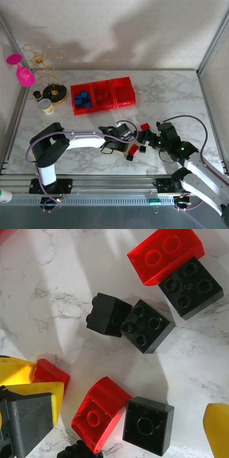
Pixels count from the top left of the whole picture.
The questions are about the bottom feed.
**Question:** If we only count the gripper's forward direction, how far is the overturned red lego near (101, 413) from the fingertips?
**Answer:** 6.2 cm more.

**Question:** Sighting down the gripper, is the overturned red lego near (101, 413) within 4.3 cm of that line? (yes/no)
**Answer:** no

